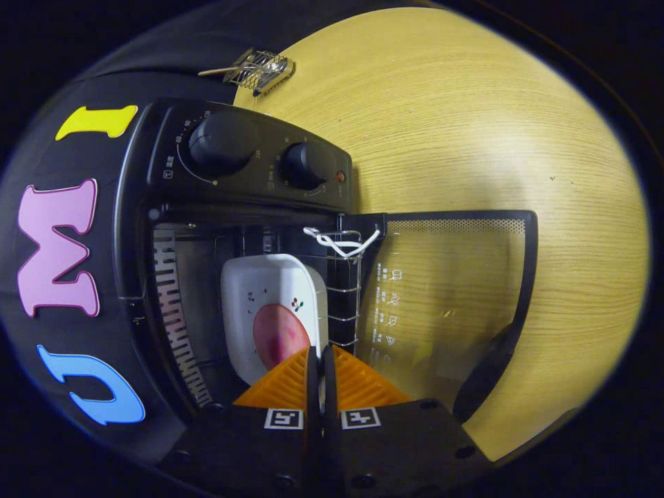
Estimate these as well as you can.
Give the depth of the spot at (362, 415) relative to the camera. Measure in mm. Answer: Judging by eye, the spot at (362, 415) is 60 millimeters from the camera.
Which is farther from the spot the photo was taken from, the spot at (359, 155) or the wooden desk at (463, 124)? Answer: Of the two, the spot at (359, 155) and the wooden desk at (463, 124), the farther is the spot at (359, 155).
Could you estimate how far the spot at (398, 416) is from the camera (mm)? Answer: The depth of the spot at (398, 416) is 56 millimeters.
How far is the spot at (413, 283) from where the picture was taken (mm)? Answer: Looking through the camera, the spot at (413, 283) is about 186 millimeters away.
